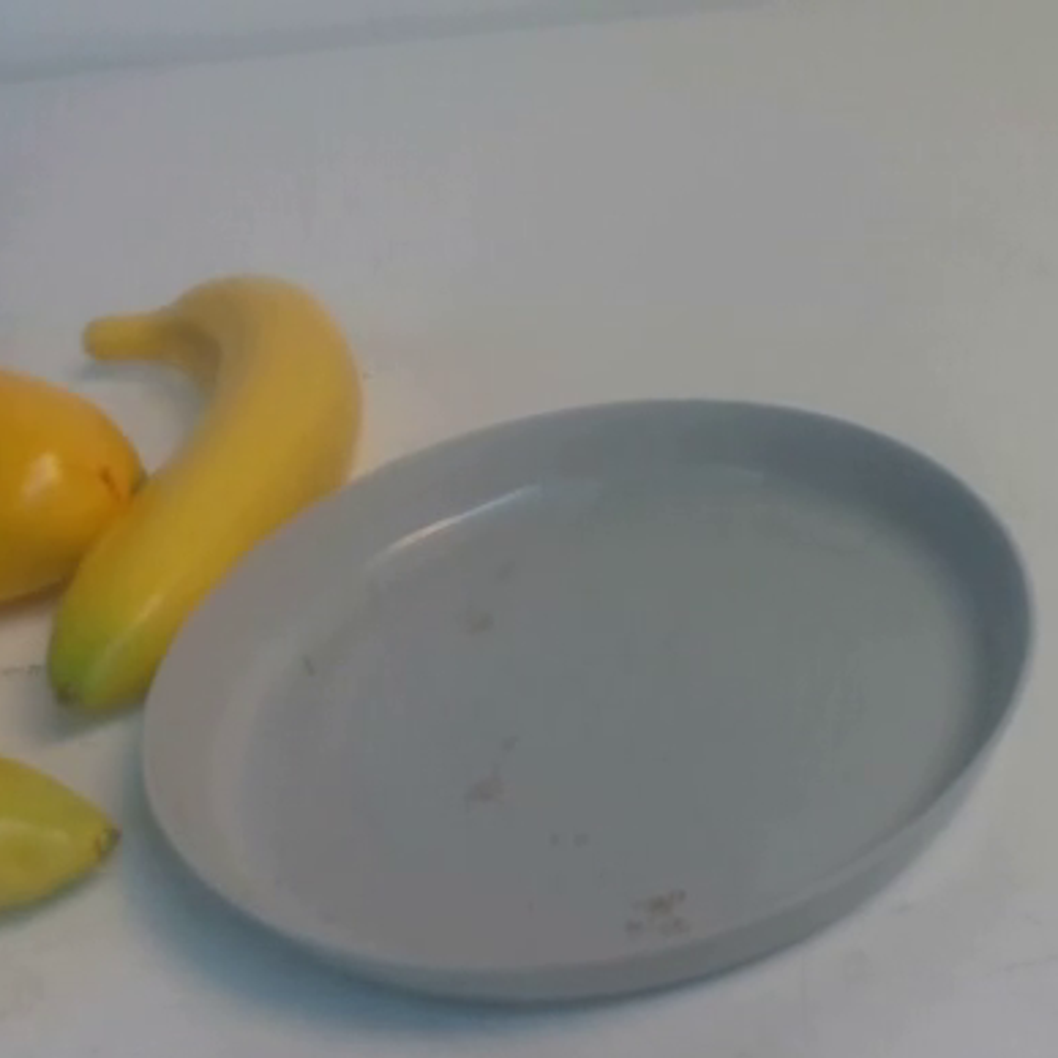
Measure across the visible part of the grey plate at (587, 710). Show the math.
Actual span ≈ 18.8 cm
Edge pixels: (151, 808), (1033, 600)
Apparent span = √((1033 - 151)² + (808 - 600)²) = 906 px
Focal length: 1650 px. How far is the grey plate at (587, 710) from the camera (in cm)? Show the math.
Depth = focal length · actual span / apparent span = 1650 · 18.8 / 906 = 34.2 cm
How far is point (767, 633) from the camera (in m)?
0.373
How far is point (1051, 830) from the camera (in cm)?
32.0
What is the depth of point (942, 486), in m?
0.388
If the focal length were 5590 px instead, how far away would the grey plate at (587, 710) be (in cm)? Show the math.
Depth = focal length · actual span / apparent span = 5590 · 18.8 / 906 = 116.0 cm
